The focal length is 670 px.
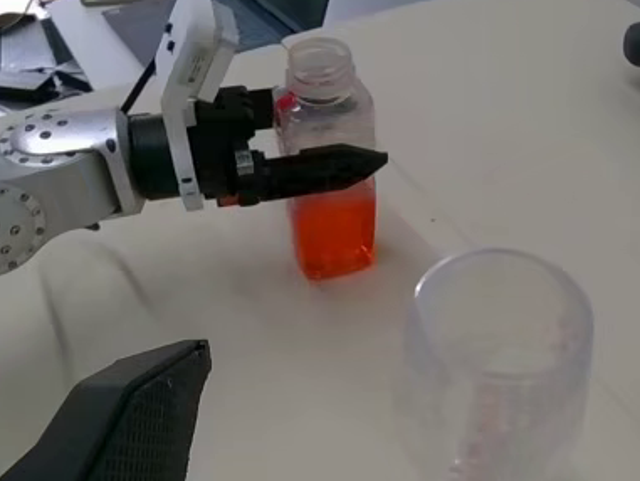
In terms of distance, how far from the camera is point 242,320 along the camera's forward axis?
0.438 meters

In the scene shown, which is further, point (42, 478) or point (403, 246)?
point (403, 246)

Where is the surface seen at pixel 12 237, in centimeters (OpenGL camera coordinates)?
(-15.8, 0.1, -35.2)

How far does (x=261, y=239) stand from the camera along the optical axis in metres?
0.495

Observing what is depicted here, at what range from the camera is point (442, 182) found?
532 mm

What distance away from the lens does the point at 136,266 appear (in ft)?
1.583

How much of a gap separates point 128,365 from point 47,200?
29.3 centimetres

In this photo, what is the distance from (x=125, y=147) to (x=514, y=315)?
24.3 cm

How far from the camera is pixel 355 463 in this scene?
1.155 ft

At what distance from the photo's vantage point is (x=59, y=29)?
111.3 centimetres

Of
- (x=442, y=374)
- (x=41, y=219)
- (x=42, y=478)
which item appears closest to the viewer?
(x=42, y=478)

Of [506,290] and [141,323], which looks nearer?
[506,290]

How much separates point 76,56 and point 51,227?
76.0cm

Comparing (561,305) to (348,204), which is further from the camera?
(348,204)

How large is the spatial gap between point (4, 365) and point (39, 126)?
0.157 metres

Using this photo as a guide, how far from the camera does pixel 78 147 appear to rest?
35.9 cm

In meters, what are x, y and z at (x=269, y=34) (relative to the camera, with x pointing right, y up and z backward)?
(-0.074, 0.308, -1.031)

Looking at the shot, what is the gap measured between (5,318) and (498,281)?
0.363m

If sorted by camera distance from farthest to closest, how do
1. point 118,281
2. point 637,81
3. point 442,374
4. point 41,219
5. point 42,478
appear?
point 637,81
point 118,281
point 41,219
point 442,374
point 42,478

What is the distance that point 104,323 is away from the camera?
444 millimetres

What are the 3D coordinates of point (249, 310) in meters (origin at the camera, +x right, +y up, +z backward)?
(-0.046, -0.047, -0.444)

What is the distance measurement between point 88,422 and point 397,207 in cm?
45.1

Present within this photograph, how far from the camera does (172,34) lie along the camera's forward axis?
339 mm
